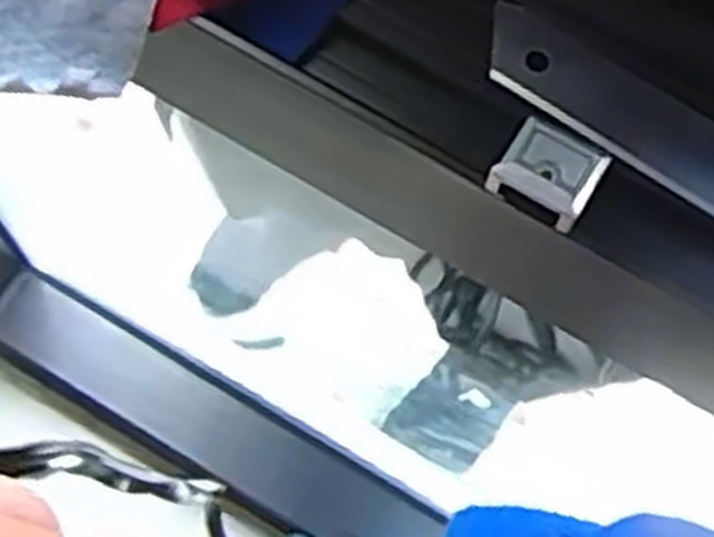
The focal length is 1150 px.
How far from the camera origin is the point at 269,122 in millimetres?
304

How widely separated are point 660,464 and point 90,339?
57.9 cm

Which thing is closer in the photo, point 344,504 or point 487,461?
point 344,504

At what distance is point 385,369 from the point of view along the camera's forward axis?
49.20 inches

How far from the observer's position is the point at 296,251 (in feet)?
4.285

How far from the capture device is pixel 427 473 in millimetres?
1221

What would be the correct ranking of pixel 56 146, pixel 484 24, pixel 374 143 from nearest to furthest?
pixel 484 24, pixel 374 143, pixel 56 146

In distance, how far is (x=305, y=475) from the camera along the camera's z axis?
1029mm

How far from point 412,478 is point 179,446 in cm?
29.1

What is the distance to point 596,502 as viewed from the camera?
3.821ft

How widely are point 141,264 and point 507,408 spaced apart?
0.421 m

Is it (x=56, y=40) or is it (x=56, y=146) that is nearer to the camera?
(x=56, y=40)

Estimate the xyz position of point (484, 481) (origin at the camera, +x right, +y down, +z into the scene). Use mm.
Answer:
(134, 224, 1201)

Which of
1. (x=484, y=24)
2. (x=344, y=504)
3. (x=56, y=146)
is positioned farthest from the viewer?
(x=56, y=146)

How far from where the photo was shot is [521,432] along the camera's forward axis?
1.208 m

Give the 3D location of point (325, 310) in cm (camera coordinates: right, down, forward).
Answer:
(-3.5, 4.7, 128.1)

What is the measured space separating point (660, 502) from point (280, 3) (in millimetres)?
1004

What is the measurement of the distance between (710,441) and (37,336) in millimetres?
659

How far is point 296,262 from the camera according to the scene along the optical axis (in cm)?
130.1

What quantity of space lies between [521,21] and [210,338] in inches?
41.18

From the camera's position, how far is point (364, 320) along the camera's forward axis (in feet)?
4.178

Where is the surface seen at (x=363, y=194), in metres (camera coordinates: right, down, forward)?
(0.002, -0.020, 0.311)

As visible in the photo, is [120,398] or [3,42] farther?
[120,398]
